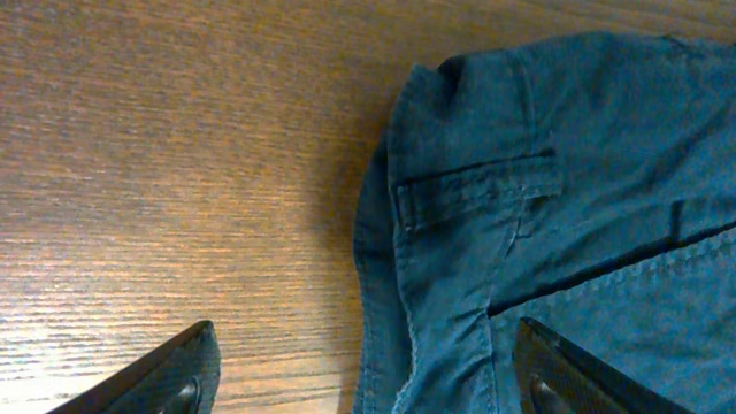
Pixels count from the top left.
How far off is the navy garment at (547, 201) from the hand's fingertips? No need to be exact.
=> 11 centimeters
